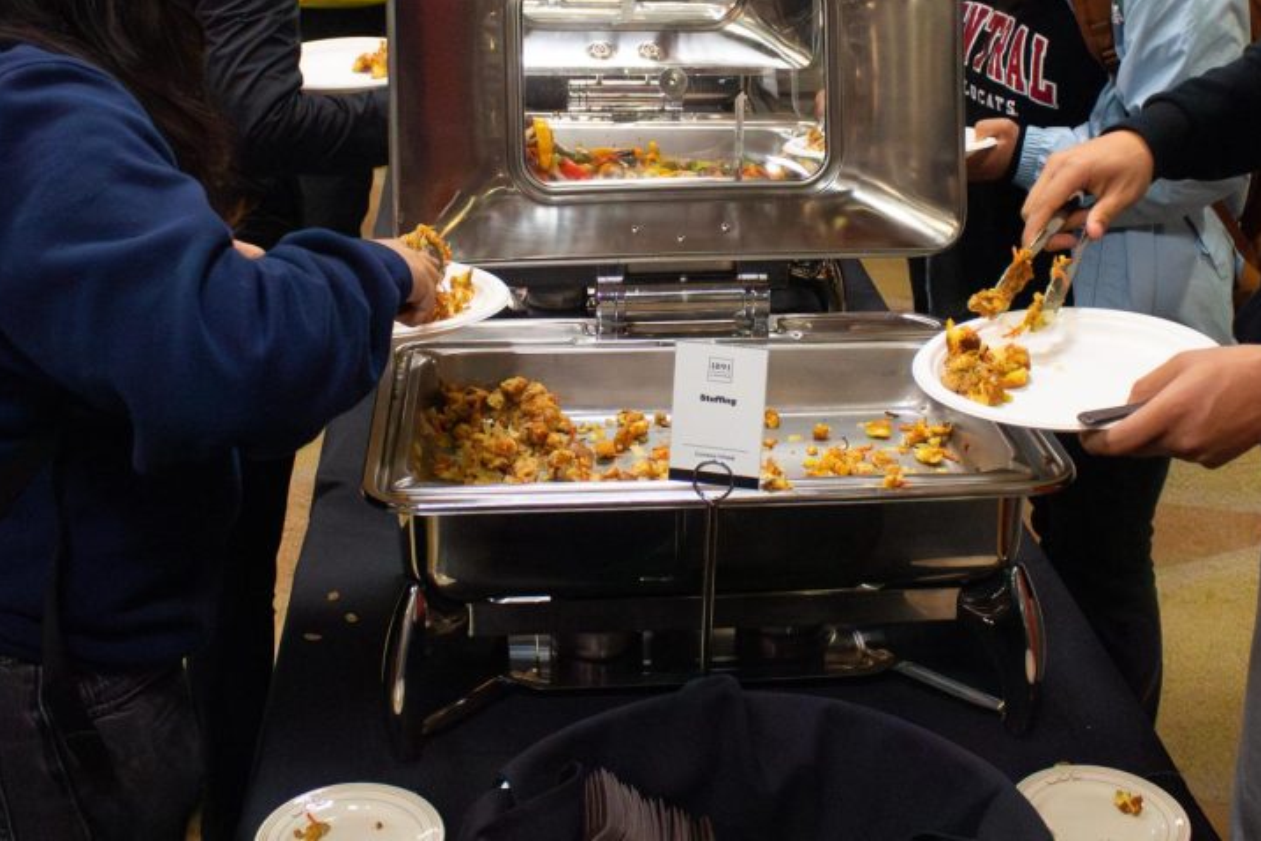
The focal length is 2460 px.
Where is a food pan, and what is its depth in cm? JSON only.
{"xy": [670, 511], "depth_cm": 197.3}
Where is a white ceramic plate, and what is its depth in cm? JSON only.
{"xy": [1064, 363], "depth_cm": 219.1}
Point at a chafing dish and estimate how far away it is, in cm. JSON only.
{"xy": [734, 182], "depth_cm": 249.0}
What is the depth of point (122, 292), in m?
1.739
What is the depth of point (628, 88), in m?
2.819
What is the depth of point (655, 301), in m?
2.370
